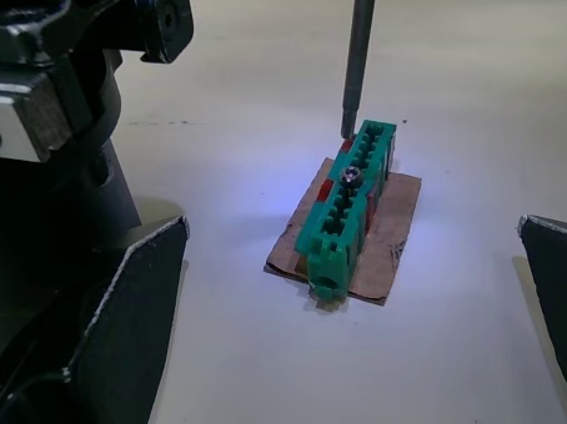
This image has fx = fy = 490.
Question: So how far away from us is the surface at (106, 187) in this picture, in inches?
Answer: 3.5 in or so.

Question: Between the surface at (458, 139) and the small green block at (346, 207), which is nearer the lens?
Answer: The small green block at (346, 207) is nearer the lens.

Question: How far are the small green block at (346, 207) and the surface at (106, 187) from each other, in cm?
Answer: About 4.9 cm.

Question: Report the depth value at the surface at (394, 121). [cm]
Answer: I'd estimate 15.3 cm.

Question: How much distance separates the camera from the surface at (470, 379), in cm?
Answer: Roughly 9.1 cm.

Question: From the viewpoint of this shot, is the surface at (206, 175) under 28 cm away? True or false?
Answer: true

